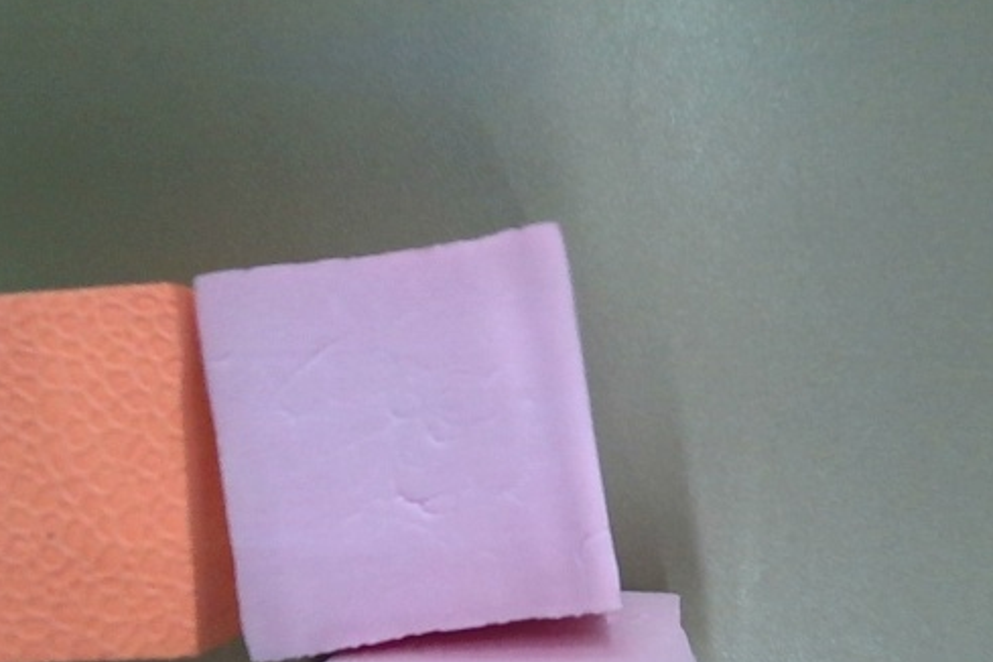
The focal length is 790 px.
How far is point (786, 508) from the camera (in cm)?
18.2
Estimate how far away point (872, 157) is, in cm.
18.4
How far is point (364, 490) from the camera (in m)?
0.120
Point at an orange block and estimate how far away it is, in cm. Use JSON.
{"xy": [76, 526], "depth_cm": 12.0}
